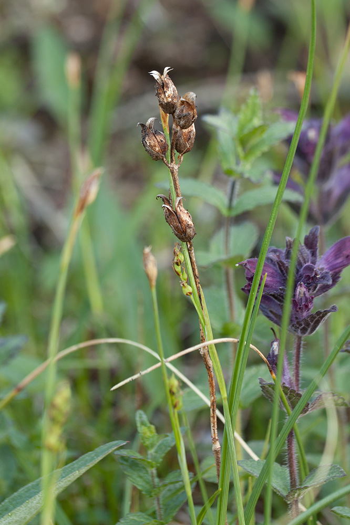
> Please compute the straight-line distance between the brown seed capsule at pixel [165, 91] and pixel [277, 272]. (Unit: centimeters) Round it. Tell me briefly.
Approximately 5 cm.
> How far is it from the cluster of seed capsules at pixel [176, 144] over to the hairy flower stem at pixel [291, 433] in centimeters? Round it. Tell me briefly.
Straight line: 7 cm.
> The hairy flower stem at pixel [291, 433] — depth in centimeters? Round it. Tell me briefly.
About 18 cm.
> Checking: how far is the dry plant stem at pixel [198, 287] from pixel [309, 131] in centimeters? Round it. Tell me briefly.
~10 cm
> Depth reading at the dry plant stem at pixel [198, 287] in centimeters? Round it. Tell me briefly.
Estimated at 17 cm.
